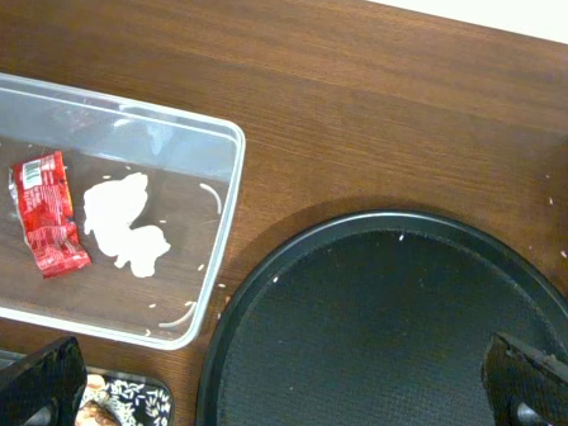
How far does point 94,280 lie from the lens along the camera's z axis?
15.19 inches

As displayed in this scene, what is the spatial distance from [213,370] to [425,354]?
0.192 metres

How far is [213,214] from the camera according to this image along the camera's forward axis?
41.6 cm

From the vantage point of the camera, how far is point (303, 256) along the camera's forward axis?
1.319 ft

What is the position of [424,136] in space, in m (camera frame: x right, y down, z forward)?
(0.161, -0.088, 0.470)

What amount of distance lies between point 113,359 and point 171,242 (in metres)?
0.115

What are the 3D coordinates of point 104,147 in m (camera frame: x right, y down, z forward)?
(-0.181, -0.066, 0.416)

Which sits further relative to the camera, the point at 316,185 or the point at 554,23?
the point at 554,23

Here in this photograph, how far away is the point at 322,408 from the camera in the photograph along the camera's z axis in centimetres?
35.6

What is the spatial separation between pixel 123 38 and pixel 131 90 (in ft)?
0.258

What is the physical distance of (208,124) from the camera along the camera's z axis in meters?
0.343

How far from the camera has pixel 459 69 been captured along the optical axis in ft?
1.673

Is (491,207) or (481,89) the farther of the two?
(481,89)

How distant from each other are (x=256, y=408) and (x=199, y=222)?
18.0 centimetres

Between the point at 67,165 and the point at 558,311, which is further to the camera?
the point at 67,165

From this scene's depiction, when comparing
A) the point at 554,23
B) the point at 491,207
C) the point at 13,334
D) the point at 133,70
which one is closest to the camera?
the point at 13,334

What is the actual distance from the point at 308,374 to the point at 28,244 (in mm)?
281

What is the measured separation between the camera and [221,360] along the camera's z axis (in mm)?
360

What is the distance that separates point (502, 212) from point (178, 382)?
0.369 m

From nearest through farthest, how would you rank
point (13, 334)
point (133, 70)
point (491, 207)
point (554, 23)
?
1. point (13, 334)
2. point (491, 207)
3. point (133, 70)
4. point (554, 23)

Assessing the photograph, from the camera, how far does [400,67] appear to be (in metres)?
0.504

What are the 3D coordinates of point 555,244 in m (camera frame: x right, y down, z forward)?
(0.288, 0.033, 0.429)

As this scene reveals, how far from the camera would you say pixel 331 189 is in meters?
0.438
